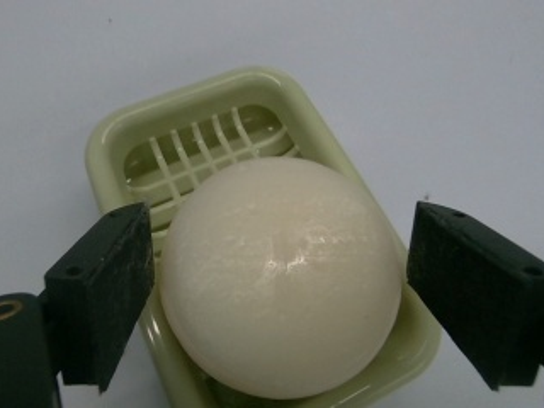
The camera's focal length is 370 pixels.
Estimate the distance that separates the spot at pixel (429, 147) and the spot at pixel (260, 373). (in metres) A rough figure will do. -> about 0.14 metres
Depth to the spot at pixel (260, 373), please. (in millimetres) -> about 74 millimetres
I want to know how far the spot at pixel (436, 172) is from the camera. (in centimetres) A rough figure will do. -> about 17 centimetres
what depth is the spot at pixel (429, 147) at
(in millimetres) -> about 179 millimetres
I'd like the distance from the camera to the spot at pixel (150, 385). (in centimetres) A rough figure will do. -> about 13 centimetres
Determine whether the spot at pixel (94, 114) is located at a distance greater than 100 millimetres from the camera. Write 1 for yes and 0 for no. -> 1
